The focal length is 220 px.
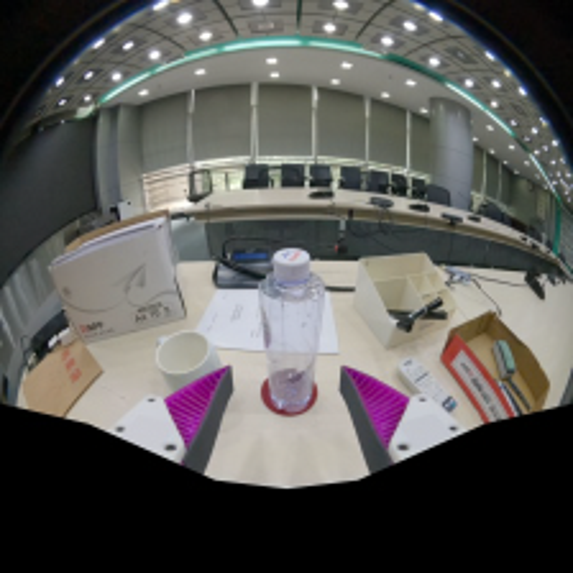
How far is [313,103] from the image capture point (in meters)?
3.847

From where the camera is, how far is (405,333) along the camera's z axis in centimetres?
39.4

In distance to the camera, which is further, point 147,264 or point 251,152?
point 251,152

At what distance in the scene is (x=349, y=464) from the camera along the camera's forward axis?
0.714 feet

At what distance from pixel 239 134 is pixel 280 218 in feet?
12.624

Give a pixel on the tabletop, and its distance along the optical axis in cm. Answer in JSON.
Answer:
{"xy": [308, 441], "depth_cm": 25.5}

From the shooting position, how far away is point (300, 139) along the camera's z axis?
433.9 cm

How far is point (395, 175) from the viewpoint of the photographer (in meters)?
4.663

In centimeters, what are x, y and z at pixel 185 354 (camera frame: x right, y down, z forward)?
(-15.9, 10.7, 31.0)

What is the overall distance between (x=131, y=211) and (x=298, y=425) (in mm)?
4691

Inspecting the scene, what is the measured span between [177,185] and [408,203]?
15.557 ft

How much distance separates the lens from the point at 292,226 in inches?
77.41

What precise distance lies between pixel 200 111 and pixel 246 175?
204.0cm

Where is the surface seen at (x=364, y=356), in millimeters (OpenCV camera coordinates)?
(144, 135, 390)

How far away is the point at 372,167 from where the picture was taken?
4.896 m

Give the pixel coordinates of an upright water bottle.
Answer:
(290, 328)

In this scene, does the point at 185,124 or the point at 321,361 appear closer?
the point at 321,361

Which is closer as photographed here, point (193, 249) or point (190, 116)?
point (193, 249)

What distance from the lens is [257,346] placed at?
41.4 cm
